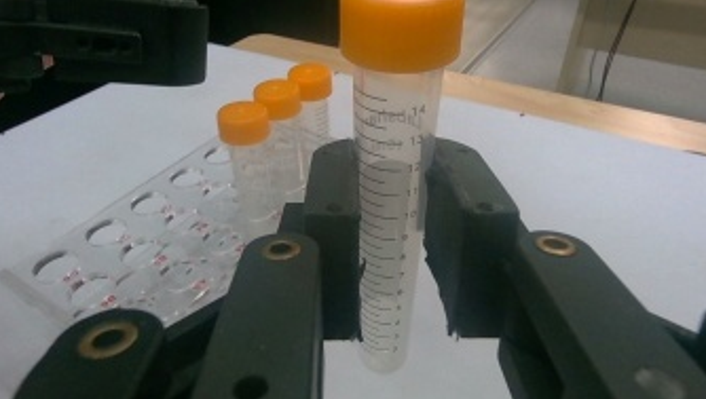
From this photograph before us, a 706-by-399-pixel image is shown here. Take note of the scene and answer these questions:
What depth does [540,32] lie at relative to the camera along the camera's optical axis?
8.236 ft

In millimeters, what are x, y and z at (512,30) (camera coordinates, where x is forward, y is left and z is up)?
(2533, -898, 952)

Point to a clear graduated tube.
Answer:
(392,216)

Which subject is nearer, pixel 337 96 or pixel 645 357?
pixel 645 357

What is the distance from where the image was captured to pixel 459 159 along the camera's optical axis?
0.088 m

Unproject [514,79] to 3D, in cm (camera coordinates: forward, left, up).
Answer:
(206.2, -73.7, 55.0)

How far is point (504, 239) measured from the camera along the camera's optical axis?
0.246 ft

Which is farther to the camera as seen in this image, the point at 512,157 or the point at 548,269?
the point at 512,157

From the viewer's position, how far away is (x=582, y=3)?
4.460ft

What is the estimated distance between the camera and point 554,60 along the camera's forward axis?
7.293 feet

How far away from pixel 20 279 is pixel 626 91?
222.1 cm

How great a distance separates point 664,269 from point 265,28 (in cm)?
138.2

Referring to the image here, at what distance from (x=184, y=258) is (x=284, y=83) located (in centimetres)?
8.8

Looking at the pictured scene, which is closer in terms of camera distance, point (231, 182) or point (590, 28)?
point (231, 182)

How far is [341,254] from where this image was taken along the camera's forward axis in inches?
3.02

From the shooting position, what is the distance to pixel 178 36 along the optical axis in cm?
13.1

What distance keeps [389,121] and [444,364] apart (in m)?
0.182

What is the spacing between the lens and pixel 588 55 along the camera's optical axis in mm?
1471
